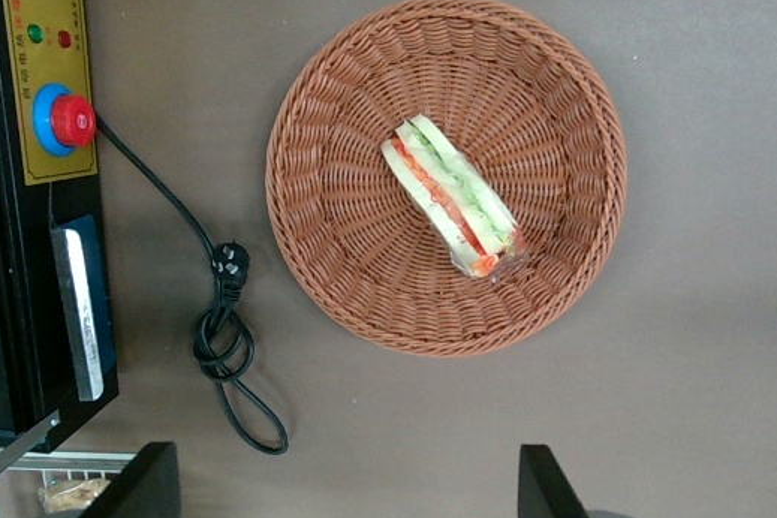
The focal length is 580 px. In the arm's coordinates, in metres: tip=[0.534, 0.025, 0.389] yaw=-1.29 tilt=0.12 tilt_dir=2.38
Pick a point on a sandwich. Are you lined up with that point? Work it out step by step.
Sandwich: pixel (452, 196)
Going straight down, the gripper lands at: (421, 232)
Offset right in the picture ≈ 0.028 m
Offset up in the picture ≈ 0.041 m
Picture right, in the arm's axes = (cos(yaw), sin(yaw)) = (cos(-1.29), sin(-1.29)) = (0.277, -0.961)
Picture up, in the arm's axes = (-sin(yaw), cos(yaw)) = (0.961, 0.277)
Move = offset right × picture right + offset up × picture up = 0.028 × (0.277, -0.961) + 0.041 × (0.961, 0.277) = (0.047, -0.016) m
Target = tip + move = (0.534, 0.025) + (0.047, -0.016) = (0.581, 0.009) m
Length of the move = √(0.047² + (-0.016)²) = 0.050 m
Lined up (within 0.02 m)? 0.050 ≥ 0.02, so no
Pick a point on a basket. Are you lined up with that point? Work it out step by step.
Basket: pixel (348, 125)
Going straight down, the gripper lands at: (421, 232)
Offset right in the picture ≈ -0.063 m
Offset up in the picture ≈ 0.095 m
Picture right, in the arm's axes = (cos(yaw), sin(yaw)) = (cos(-1.29), sin(-1.29)) = (0.277, -0.961)
Picture up, in the arm's axes = (-sin(yaw), cos(yaw)) = (0.961, 0.277)
Move = offset right × picture right + offset up × picture up = -0.063 × (0.277, -0.961) + 0.095 × (0.961, 0.277) = (0.074, 0.087) m
Target = tip + move = (0.534, 0.025) + (0.074, 0.087) = (0.608, 0.112) m
Length of the move = √(0.074² + 0.087²) = 0.114 m
Lined up (within 0.02 m)? 0.114 ≥ 0.02, so no
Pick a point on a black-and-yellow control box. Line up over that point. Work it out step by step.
Black-and-yellow control box: pixel (42, 51)
Going straight down, the gripper lands at: (421, 232)
Offset right in the picture ≈ -0.291 m
Offset up in the picture ≈ 0.155 m
Picture right, in the arm's axes = (cos(yaw), sin(yaw)) = (cos(-1.29), sin(-1.29)) = (0.277, -0.961)
Picture up, in the arm's axes = (-sin(yaw), cos(yaw)) = (0.961, 0.277)
Move = offset right × picture right + offset up × picture up = -0.291 × (0.277, -0.961) + 0.155 × (0.961, 0.277) = (0.068, 0.323) m
Target = tip + move = (0.534, 0.025) + (0.068, 0.323) = (0.602, 0.348) m
Length of the move = √(0.068² + 0.323²) = 0.330 m
Lined up already (within 0.02 m)? 0.330 ≥ 0.02, so no
